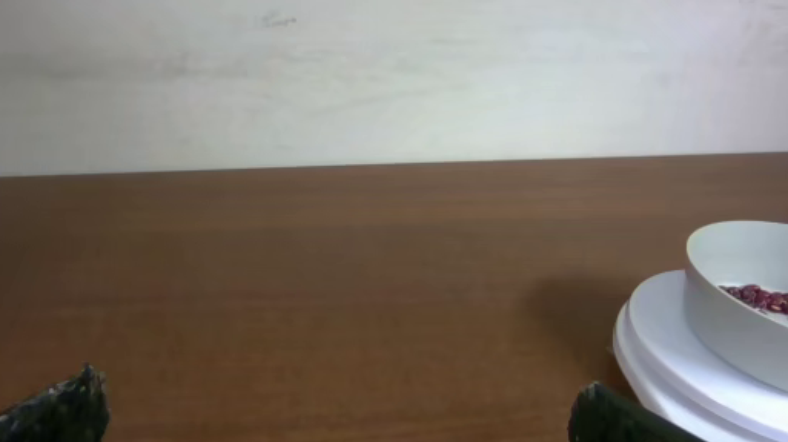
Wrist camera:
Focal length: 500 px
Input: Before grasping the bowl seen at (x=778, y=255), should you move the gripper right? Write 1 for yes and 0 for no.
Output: 1
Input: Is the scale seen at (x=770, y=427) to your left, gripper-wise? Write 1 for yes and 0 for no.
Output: 0
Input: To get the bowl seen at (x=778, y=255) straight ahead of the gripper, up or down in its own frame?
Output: It's down.
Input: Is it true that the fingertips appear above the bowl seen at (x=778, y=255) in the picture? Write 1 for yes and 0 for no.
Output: 0.
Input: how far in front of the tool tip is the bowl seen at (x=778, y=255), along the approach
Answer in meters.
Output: 0.205m ahead.
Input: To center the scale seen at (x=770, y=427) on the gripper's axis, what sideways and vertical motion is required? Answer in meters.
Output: Move the gripper 0.211m right and 0.123m down.
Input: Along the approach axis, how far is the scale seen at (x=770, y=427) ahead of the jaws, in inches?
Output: Around 4.2in forward.
